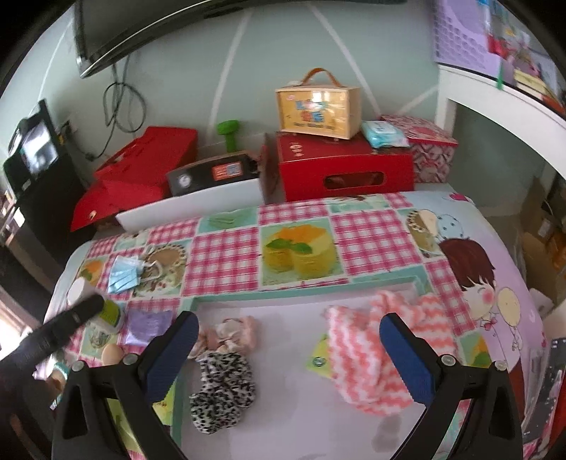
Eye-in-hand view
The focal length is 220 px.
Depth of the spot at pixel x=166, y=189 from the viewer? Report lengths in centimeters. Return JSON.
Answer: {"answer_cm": 43.2}
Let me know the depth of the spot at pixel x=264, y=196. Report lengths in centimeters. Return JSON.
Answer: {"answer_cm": 45.5}
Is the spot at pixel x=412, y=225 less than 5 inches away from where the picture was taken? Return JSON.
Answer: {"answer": false}
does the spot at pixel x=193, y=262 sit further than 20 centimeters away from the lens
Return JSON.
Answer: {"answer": true}
